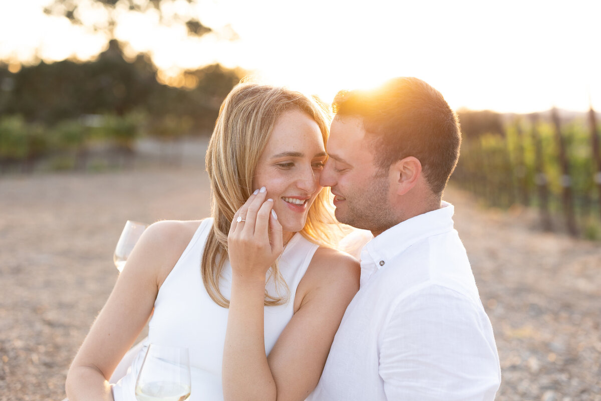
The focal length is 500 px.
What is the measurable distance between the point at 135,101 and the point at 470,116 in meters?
27.0

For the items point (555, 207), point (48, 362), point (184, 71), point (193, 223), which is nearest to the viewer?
point (193, 223)

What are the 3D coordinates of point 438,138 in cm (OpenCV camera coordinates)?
(66, -30, 239)

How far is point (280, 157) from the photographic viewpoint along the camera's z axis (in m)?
2.51

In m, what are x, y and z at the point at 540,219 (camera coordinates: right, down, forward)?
(7.45, 0.58, 15.45)

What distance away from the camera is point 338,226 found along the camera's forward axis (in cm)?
323

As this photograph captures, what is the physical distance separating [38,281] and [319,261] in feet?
23.9

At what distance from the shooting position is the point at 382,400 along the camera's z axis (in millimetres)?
2117

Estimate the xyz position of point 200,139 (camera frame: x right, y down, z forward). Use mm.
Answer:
(-9878, -5986, 49031)

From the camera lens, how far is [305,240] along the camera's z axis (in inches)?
109

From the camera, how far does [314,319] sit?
2340 millimetres

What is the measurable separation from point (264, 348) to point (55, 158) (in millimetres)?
32934

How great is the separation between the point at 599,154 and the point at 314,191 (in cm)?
1034

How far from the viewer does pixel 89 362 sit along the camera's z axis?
2473mm

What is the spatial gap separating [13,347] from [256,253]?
15.3 feet

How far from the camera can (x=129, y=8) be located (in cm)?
4044

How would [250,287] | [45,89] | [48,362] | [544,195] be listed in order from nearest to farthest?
[250,287]
[48,362]
[544,195]
[45,89]

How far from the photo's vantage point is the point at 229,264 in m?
2.66

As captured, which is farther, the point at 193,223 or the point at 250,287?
the point at 193,223

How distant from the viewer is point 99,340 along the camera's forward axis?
8.21ft

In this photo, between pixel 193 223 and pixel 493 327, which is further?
pixel 493 327

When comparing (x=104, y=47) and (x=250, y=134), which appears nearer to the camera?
(x=250, y=134)

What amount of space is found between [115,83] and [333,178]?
41.7 metres
